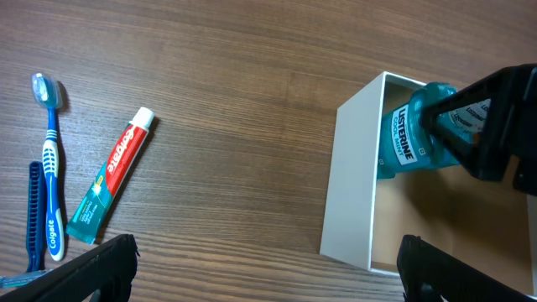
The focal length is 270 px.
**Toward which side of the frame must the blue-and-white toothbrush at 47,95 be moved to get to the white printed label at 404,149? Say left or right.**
Right.

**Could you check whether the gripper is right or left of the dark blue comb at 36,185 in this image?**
Right.

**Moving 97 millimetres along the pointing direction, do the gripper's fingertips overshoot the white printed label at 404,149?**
No.

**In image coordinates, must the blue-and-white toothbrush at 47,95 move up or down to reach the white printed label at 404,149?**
Down.

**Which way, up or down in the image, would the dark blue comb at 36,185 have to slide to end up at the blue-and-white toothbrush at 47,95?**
Up.

